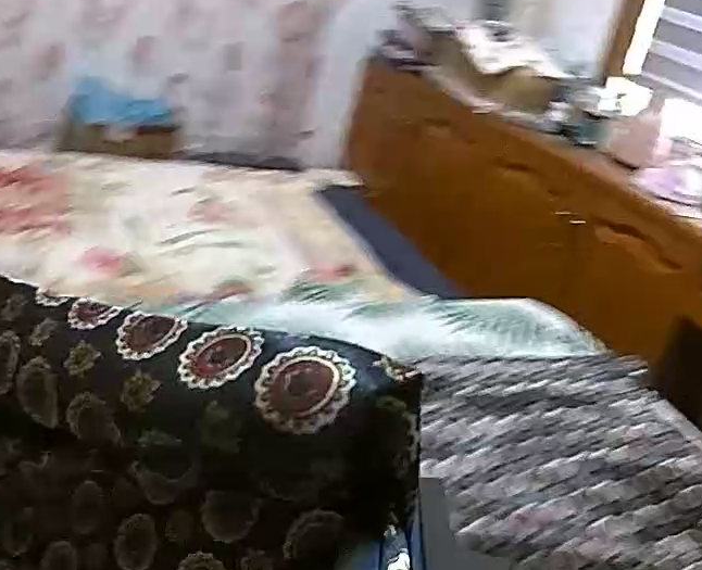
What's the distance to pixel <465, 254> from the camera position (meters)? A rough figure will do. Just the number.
1.9
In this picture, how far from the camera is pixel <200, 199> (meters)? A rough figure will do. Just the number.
1.4
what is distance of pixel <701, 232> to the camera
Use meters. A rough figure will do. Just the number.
1.3
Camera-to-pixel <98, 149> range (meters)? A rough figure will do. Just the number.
1.8
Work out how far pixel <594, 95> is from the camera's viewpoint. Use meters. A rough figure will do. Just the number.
1.9
